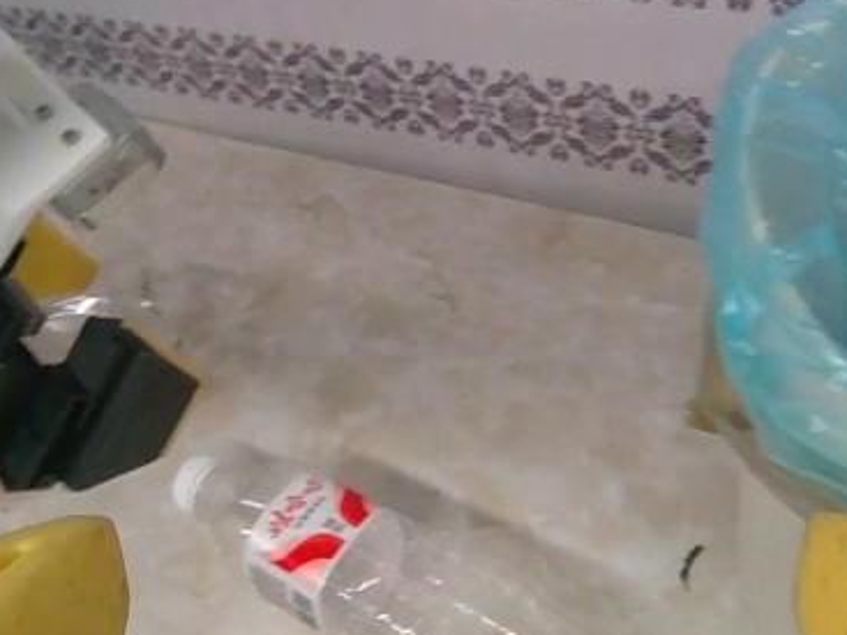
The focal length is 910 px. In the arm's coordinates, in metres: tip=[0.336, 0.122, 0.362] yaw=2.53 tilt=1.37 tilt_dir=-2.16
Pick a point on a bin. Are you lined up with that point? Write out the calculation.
Bin: at (806, 222)
Where the gripper would land if lowered vertically: below the picture
Offset right in the picture ≈ 0.071 m
Offset up in the picture ≈ 0.104 m
Picture right, in the arm's axes = (cos(yaw), sin(yaw)) = (cos(2.53), sin(2.53)) = (-0.819, 0.574)
Picture up, in the arm's axes = (-sin(yaw), cos(yaw)) = (-0.574, -0.819)
Move = offset right * picture right + offset up * picture up = 0.071 * (-0.819, 0.574) + 0.104 * (-0.574, -0.819) = (-0.118, -0.044) m
New position = tip + move = (0.336, 0.122) + (-0.118, -0.044) = (0.218, 0.078) m
Distance to move = sqrt((-0.118)^2 + (-0.044)^2) = 0.126 m
Lined up (within 0.02 m)? 0.126 >= 0.02, so no
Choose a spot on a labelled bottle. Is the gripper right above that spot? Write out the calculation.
Labelled bottle: at (384, 566)
Where the gripper would land if lowered vertically: below the picture
Offset right in the picture ≈ -0.073 m
Offset up in the picture ≈ 0.184 m
Picture right, in the arm's axes = (cos(yaw), sin(yaw)) = (cos(2.53), sin(2.53)) = (-0.819, 0.574)
Picture up, in the arm's axes = (-sin(yaw), cos(yaw)) = (-0.574, -0.819)
Move = offset right * picture right + offset up * picture up = -0.073 * (-0.819, 0.574) + 0.184 * (-0.574, -0.819) = (-0.046, -0.193) m
New position = tip + move = (0.336, 0.122) + (-0.046, -0.193) = (0.290, -0.071) m
Distance to move = sqrt((-0.046)^2 + (-0.193)^2) = 0.198 m
Lined up (within 0.02 m)? 0.198 >= 0.02, so no
